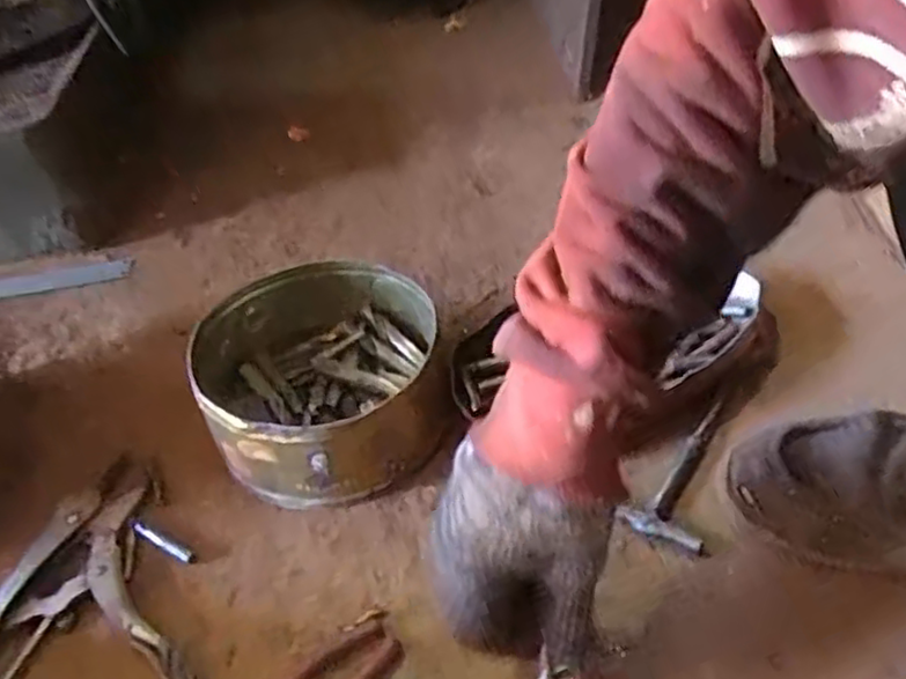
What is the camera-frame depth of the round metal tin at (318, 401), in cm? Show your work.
Edges: (189, 386), (448, 386)
True span parallel to the image plane ≈ 20.3 cm
Span in the image = 448 - 189 = 259 px
Focal length ≈ 780 px
Distance from the camera = focal length * true span / span in the image = 780 * 20.3 / 259 = 61.1 cm
